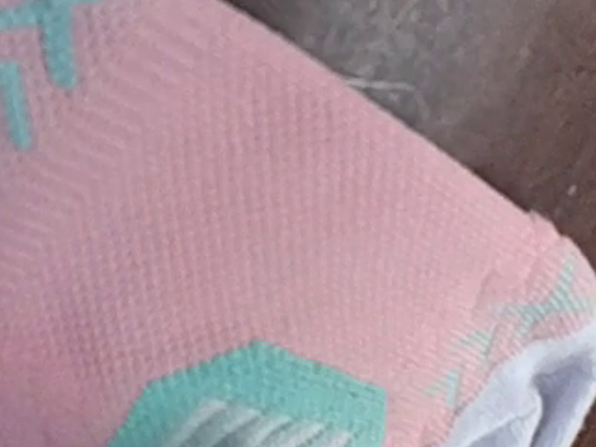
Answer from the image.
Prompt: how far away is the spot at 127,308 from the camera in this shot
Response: 81 millimetres

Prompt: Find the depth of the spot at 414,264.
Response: 93 millimetres

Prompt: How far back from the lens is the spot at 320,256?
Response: 87 millimetres

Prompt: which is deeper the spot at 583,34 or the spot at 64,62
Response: the spot at 583,34

